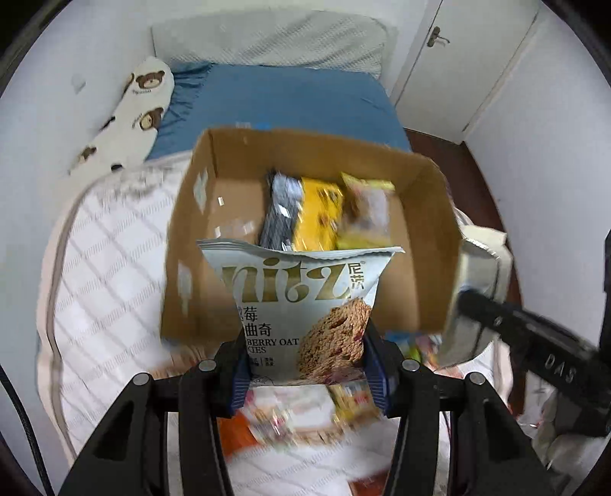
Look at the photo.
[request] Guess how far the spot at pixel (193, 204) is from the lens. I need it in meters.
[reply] 0.255 meters
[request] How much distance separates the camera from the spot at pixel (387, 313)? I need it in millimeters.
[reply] 322 millimeters
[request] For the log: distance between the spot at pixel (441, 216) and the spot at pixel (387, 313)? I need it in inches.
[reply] 6.3 inches
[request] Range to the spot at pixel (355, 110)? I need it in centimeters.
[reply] 101.4 centimeters
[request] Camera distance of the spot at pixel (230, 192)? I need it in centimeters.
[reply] 31.6 centimeters
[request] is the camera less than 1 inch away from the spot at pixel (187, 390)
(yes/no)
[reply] No
